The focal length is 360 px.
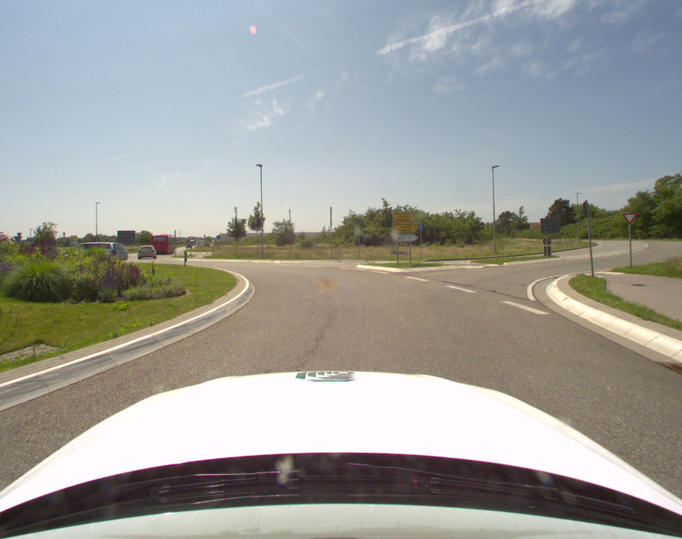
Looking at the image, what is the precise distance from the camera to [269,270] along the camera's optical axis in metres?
17.6

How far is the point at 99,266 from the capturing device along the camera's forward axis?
8.03m

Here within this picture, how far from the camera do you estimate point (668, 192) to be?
2543 inches

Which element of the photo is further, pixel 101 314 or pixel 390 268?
pixel 390 268

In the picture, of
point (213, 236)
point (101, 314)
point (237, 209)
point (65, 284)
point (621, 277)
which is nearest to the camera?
point (101, 314)

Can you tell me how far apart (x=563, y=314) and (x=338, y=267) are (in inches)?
518

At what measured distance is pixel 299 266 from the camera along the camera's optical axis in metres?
20.8

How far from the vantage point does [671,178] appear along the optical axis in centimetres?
6880

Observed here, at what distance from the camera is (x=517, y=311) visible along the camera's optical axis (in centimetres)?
778

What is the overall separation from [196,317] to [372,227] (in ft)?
204

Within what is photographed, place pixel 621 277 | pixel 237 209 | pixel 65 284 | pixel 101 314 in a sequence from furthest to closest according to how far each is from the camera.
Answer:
pixel 237 209, pixel 621 277, pixel 65 284, pixel 101 314

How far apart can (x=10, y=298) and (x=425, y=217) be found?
68629 millimetres

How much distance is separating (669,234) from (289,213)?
226 ft

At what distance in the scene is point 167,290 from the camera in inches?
317

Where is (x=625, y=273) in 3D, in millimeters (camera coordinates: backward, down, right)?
(-16514, 99, 12427)

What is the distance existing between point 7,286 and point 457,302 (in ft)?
32.0

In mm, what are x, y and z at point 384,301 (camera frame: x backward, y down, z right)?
(-8974, 746, 1038)

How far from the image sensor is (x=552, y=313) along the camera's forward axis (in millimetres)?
7649

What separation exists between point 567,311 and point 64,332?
31.2 feet

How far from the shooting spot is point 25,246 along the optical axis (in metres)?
11.3

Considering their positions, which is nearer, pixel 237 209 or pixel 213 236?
pixel 237 209

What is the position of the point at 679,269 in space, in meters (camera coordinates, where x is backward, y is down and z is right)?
(-15.96, -0.08, 14.17)

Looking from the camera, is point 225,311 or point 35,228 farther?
point 35,228
